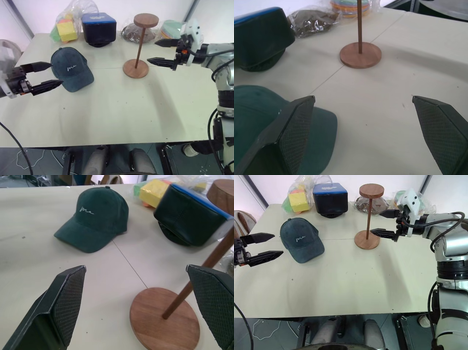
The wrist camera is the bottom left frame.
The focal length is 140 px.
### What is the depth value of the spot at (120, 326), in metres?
about 0.27 m

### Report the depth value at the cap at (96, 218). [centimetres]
about 42 cm

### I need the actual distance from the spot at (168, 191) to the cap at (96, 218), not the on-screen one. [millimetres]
about 236 mm

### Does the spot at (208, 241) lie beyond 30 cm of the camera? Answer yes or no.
yes

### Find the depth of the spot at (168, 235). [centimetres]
about 51 cm

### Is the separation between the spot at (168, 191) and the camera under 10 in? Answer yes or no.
no

